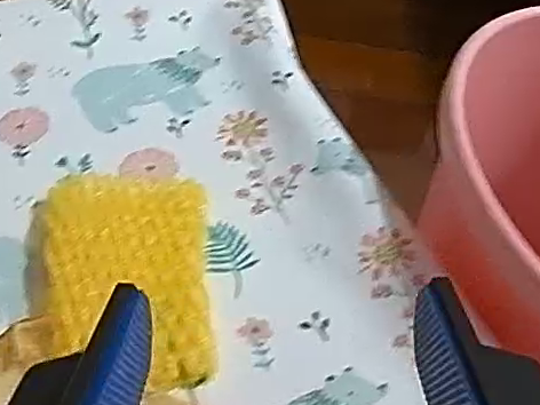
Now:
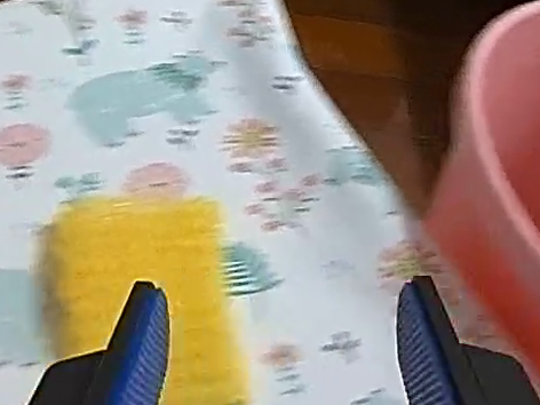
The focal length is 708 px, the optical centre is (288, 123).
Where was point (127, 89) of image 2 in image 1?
[129, 81]
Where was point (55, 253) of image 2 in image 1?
[47, 223]
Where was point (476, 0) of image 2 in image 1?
hidden
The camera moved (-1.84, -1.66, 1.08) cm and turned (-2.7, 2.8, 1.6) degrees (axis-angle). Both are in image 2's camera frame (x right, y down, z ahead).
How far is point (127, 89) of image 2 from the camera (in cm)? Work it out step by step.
Match in image 1: (129, 81)
Lens distortion: small
Corrected for the turn = (129, 81) rotated by (2.7, -2.8, -1.6) degrees = (90, 52)
Shift in x = 90 − 127 = -37 px
Pixels from centre = 90 − 288 = -198 px
Depth = (focal length × move right − pixels from centre × move ahead) / shift = (708 × (-1.84) − (-198) × 1.08) / (-37) = (-1302.72 − (-213.84)) / (-37) = -1088.88 / (-37) = 29.4 cm
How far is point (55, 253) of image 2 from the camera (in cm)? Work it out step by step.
Match in image 1: (47, 223)
Lens distortion: too large to triangulate
Depth ≈ 22.4 cm
